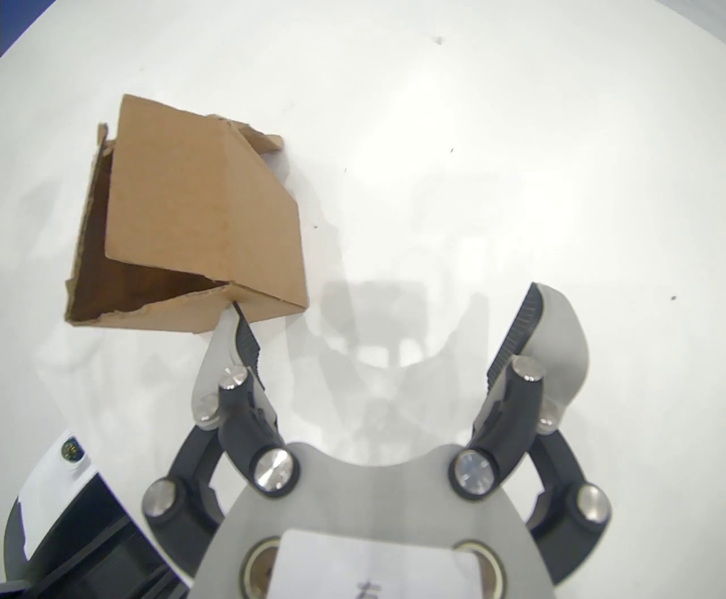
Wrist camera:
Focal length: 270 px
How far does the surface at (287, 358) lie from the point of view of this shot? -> approx. 6.9 inches
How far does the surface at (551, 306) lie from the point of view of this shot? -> approx. 3.3 inches
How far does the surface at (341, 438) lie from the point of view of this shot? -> approx. 6.5 inches
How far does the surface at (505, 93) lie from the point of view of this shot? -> approx. 7.9 inches
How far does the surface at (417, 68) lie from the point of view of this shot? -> approx. 8.3 inches
